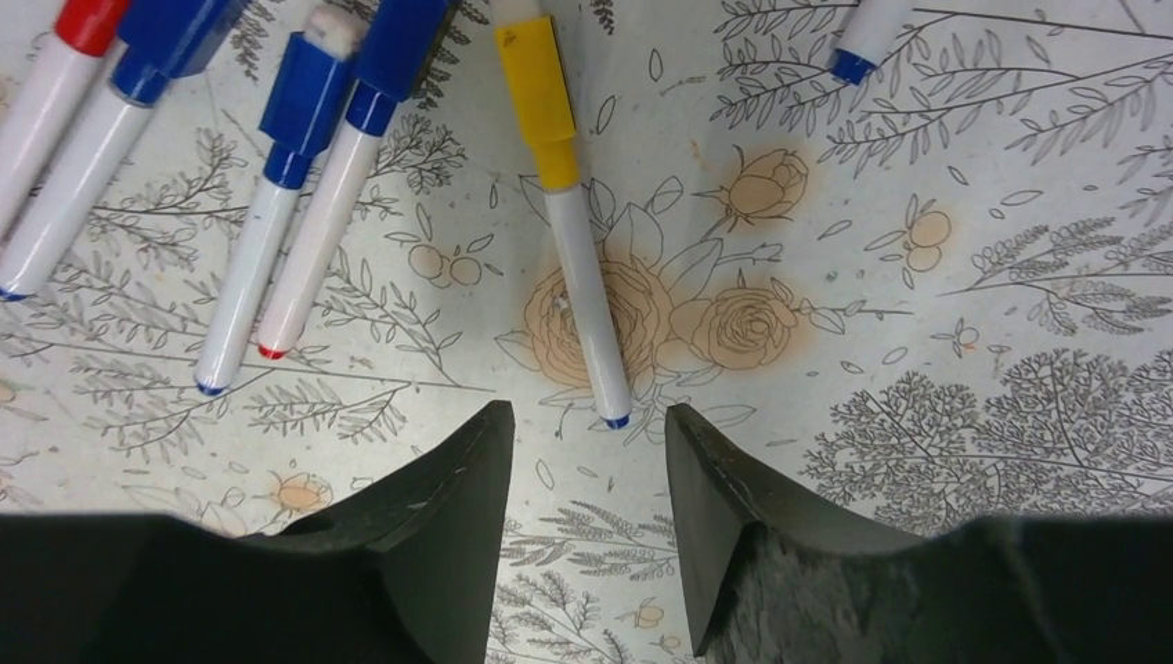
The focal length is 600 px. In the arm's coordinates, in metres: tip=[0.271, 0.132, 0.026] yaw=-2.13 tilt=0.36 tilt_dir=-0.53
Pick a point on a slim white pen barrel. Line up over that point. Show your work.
Slim white pen barrel: at (563, 201)
Spot straight below the gripper: (590, 374)
Offset right in the image ≈ -0.007 m
Offset up in the image ≈ 0.049 m
Image right, in the arm's axes = (cos(yaw), sin(yaw)) = (cos(-2.13), sin(-2.13)) = (-0.531, -0.848)
Image up, in the arm's axes = (-sin(yaw), cos(yaw)) = (0.848, -0.531)
Move = offset right × image right + offset up × image up = -0.007 × (-0.531, -0.848) + 0.049 × (0.848, -0.531) = (0.045, -0.020) m
New position = tip + move = (0.271, 0.132) + (0.045, -0.020) = (0.316, 0.112) m
Distance to move = √(0.045² + (-0.020)²) = 0.049 m
Lined up before the move (within 0.02 m)? 0.049 ≥ 0.02, so no
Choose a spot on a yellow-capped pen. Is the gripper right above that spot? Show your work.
Yellow-capped pen: at (527, 42)
Spot straight below the gripper: (590, 374)
Offset right in the image ≈ -0.013 m
Offset up in the image ≈ 0.083 m
Image right, in the arm's axes = (cos(yaw), sin(yaw)) = (cos(-2.13), sin(-2.13)) = (-0.531, -0.848)
Image up, in the arm's axes = (-sin(yaw), cos(yaw)) = (0.848, -0.531)
Move = offset right × image right + offset up × image up = -0.013 × (-0.531, -0.848) + 0.083 × (0.848, -0.531) = (0.077, -0.033) m
New position = tip + move = (0.271, 0.132) + (0.077, -0.033) = (0.348, 0.099) m
Distance to move = √(0.077² + (-0.033)²) = 0.084 m
Lined up (within 0.02 m)? 0.084 ≥ 0.02, so no
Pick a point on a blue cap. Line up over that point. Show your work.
Blue cap: at (316, 76)
Spot straight below the gripper: (590, 374)
Offset right in the image ≈ -0.056 m
Offset up in the image ≈ 0.077 m
Image right, in the arm's axes = (cos(yaw), sin(yaw)) = (cos(-2.13), sin(-2.13)) = (-0.531, -0.848)
Image up, in the arm's axes = (-sin(yaw), cos(yaw)) = (0.848, -0.531)
Move = offset right × image right + offset up × image up = -0.056 × (-0.531, -0.848) + 0.077 × (0.848, -0.531) = (0.095, 0.007) m
New position = tip + move = (0.271, 0.132) + (0.095, 0.007) = (0.366, 0.139) m
Distance to move = √(0.095² + 0.007²) = 0.095 m
Lined up before the move (within 0.02 m)? 0.095 ≥ 0.02, so no
